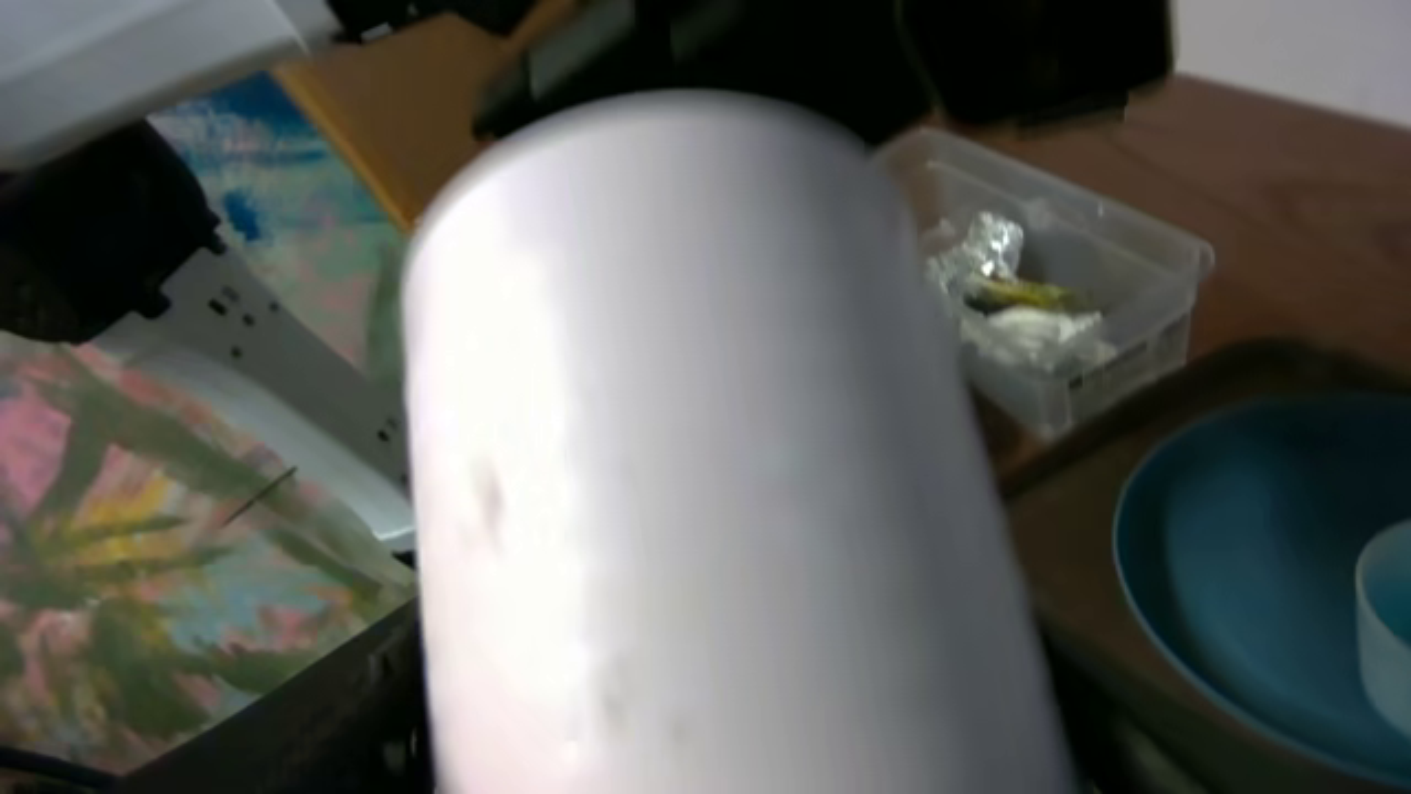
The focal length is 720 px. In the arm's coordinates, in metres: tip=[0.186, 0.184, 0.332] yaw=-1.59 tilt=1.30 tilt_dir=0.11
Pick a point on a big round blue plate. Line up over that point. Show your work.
Big round blue plate: at (1262, 497)
Where the gripper would land: (697, 656)
Error right in the image ≈ 0.194 m
Error up in the image ≈ 0.213 m
Image right, in the arm's axes = (cos(yaw), sin(yaw)) = (cos(-1.59), sin(-1.59)) = (-0.019, -1.000)
Image up, in the arm's axes = (-sin(yaw), cos(yaw)) = (1.000, -0.019)
Move = error right × image right + error up × image up = 0.194 × (-0.019, -1.000) + 0.213 × (1.000, -0.019) = (0.209, -0.198) m
Goal = tip + move = (0.186, 0.184) + (0.209, -0.198) = (0.395, -0.014) m
Distance to move = √(0.209² + (-0.198)²) = 0.288 m
Lined up before moving (within 0.02 m)? 0.288 ≥ 0.02, so no
